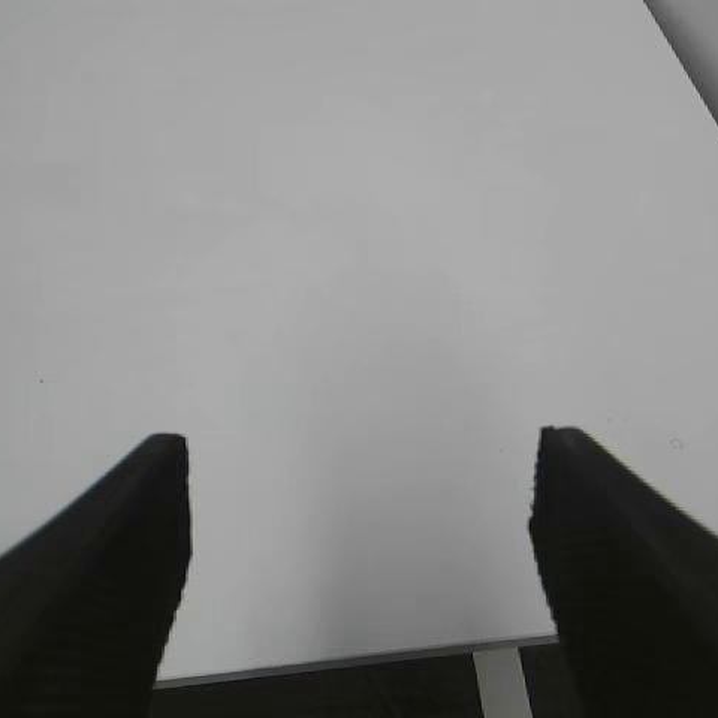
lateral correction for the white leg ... Right
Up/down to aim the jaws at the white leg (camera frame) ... Down
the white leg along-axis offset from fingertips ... 125 mm
